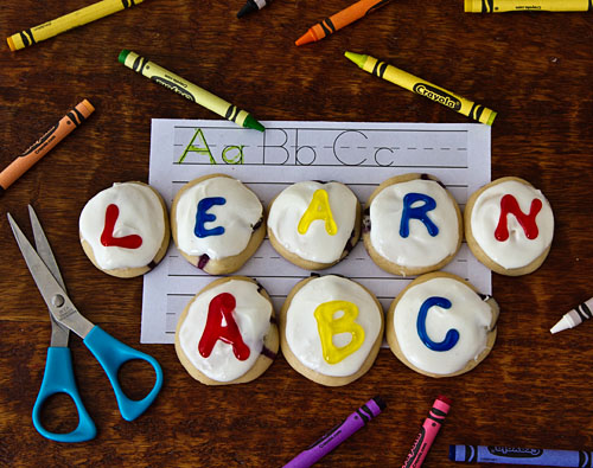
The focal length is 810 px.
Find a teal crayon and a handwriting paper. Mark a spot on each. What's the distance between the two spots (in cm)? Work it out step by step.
Teal crayon: pixel (189, 90), depth: about 46.4 cm
Handwriting paper: pixel (293, 166), depth: about 46.4 cm
Offset in the image plane: about 7.4 cm
Depth offset = 46.4 - 46.4 = 0.0 cm
Straight-line distance = sqrt(offset in the image plane^2 + depth offset^2) = sqrt(7.4^2 + 0.0^2) = 7.4 cm
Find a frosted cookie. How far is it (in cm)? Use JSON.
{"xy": [331, 329], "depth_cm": 42.9}
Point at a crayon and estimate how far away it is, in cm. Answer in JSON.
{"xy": [423, 88], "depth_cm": 46.2}
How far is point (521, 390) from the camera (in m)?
0.442
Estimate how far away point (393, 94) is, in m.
0.469
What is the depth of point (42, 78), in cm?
47.4
